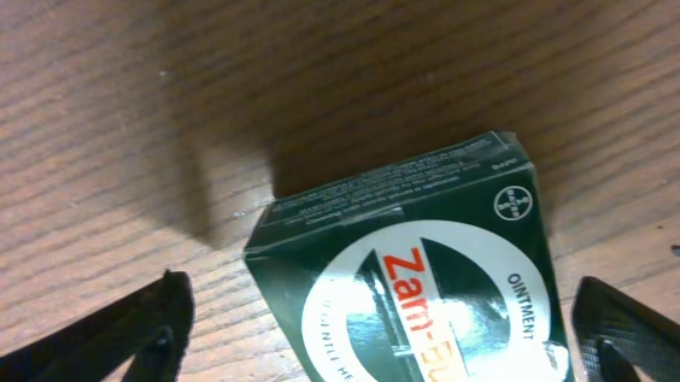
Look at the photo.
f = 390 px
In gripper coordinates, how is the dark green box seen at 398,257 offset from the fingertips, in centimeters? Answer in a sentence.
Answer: The dark green box seen at 398,257 is 0.4 cm right, 2.1 cm up and 0.7 cm back.
